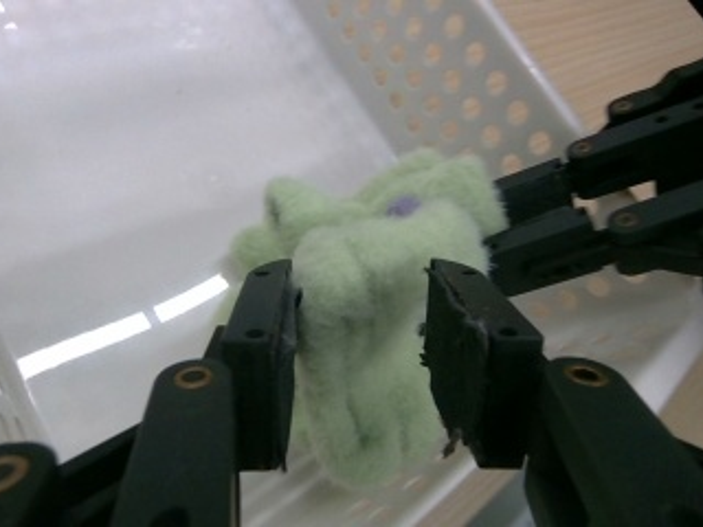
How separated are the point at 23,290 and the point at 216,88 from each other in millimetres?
125

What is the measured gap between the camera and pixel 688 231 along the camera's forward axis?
135mm

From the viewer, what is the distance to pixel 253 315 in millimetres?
80

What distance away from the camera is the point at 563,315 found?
212 millimetres

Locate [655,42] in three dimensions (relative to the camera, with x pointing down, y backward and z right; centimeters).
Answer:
(-19.5, -43.4, 26.8)

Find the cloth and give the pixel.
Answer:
(354,253)

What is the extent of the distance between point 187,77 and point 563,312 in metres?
0.20

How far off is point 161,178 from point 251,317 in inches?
5.58

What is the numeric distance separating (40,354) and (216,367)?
0.408 feet

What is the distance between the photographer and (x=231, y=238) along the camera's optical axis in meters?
0.20

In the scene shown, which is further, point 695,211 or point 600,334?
point 600,334

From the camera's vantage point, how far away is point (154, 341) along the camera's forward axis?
0.569 ft

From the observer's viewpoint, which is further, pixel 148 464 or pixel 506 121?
pixel 506 121

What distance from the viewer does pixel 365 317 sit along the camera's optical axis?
0.10 metres

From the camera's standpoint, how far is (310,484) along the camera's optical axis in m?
0.18

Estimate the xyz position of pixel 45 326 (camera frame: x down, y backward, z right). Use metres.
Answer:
(0.022, -0.160, -0.107)

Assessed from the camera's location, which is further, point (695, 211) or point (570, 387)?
point (695, 211)

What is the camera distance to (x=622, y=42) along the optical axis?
16.07 inches
